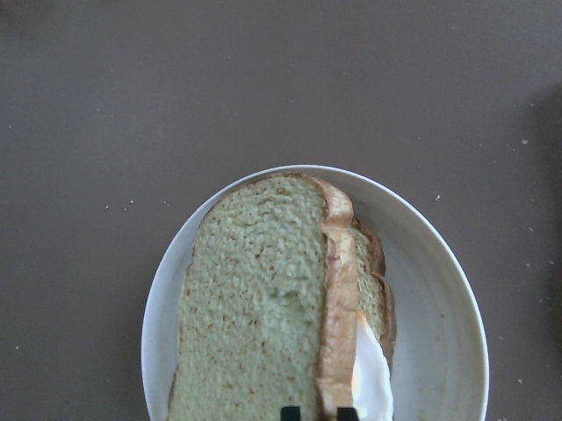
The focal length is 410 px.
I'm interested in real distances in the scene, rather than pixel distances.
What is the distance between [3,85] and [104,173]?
0.230 metres

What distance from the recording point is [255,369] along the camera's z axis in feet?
0.526

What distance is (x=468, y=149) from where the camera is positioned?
0.724 ft

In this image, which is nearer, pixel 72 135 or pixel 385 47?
pixel 385 47

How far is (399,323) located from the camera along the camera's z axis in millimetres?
215

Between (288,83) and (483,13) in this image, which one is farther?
(288,83)

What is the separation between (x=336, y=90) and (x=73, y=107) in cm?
27.1

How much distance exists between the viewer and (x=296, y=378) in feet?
0.486

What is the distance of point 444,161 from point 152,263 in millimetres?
216

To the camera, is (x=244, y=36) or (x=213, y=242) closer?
(x=213, y=242)

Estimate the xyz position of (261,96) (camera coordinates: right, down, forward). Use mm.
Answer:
(-15, -81, 291)

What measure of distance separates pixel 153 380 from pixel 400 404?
0.493 feet

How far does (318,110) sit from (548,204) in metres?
0.142

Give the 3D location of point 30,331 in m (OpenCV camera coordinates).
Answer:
(-0.222, 0.108, 0.356)

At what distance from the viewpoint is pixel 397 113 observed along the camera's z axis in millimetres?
243

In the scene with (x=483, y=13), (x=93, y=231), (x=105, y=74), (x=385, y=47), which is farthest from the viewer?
(x=105, y=74)

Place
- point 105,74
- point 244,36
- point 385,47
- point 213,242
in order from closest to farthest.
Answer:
point 213,242
point 385,47
point 244,36
point 105,74

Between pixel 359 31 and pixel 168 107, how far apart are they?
0.162m

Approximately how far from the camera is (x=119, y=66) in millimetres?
371

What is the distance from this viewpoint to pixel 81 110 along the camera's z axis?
15.17 inches

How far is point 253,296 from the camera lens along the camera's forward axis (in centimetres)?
16.9

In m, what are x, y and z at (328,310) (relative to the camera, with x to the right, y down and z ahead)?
(0.017, 0.037, 0.148)

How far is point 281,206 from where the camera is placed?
0.174 m
